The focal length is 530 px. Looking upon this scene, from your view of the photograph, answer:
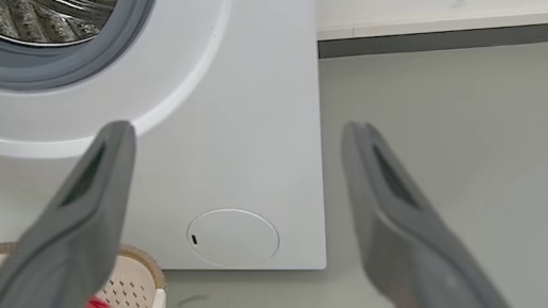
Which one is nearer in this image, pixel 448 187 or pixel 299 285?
pixel 299 285

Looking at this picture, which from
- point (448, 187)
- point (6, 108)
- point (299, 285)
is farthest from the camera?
point (448, 187)

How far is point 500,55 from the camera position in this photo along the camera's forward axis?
112.2cm

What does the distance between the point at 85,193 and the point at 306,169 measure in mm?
501

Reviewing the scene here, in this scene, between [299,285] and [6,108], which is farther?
[299,285]

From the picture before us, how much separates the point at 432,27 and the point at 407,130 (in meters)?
0.283

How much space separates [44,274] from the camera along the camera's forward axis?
0.248ft

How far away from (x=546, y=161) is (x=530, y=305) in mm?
286

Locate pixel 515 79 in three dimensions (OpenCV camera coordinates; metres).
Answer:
(0.465, -0.147, 1.049)

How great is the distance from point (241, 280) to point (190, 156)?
23.7cm

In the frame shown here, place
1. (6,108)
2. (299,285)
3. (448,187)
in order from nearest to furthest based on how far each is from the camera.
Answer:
1. (6,108)
2. (299,285)
3. (448,187)

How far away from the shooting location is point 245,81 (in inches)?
20.23

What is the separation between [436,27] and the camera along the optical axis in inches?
43.57

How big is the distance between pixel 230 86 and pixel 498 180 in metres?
0.517

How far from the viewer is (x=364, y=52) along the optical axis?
45.51 inches

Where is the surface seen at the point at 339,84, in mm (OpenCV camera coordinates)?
(132, -146, 1096)

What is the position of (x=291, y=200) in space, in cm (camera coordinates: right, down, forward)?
(1.8, 5.3, 61.8)

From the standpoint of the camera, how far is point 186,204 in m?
0.628

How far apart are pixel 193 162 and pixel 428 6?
0.718 m

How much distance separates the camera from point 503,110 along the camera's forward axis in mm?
978

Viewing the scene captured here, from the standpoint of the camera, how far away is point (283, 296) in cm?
71.0

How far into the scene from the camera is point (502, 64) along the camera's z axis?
1.095 m

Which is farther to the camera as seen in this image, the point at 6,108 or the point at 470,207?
the point at 470,207
